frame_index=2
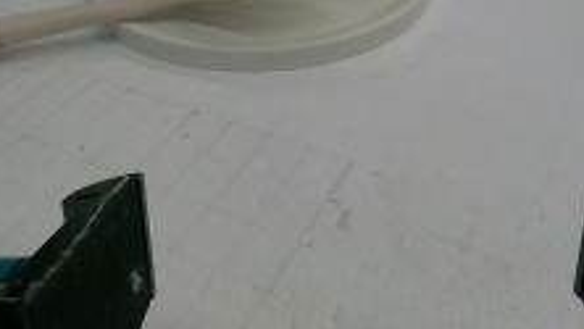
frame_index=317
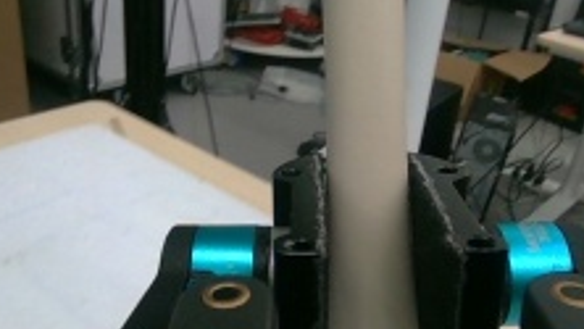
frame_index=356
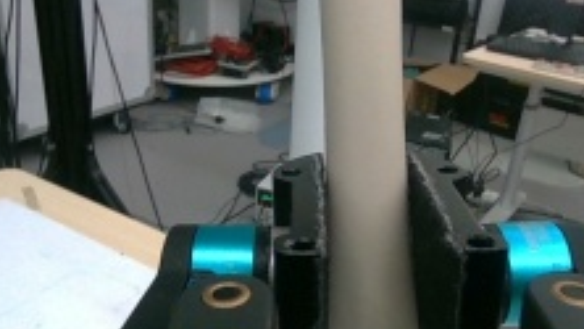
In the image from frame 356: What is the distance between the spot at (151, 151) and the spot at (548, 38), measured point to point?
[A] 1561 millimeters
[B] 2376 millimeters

[A]

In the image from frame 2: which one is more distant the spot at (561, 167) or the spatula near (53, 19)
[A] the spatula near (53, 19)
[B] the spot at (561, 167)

[A]

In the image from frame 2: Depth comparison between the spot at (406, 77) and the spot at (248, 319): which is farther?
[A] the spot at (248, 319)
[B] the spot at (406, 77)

[B]

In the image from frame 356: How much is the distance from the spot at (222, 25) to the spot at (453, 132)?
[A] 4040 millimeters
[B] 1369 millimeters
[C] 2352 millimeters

[B]

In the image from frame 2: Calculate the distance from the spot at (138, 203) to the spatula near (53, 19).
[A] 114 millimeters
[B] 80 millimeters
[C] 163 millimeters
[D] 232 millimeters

[D]

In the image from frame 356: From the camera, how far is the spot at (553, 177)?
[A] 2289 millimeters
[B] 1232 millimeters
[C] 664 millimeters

[A]

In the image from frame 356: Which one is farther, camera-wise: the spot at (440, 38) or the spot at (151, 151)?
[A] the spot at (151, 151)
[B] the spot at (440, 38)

[B]

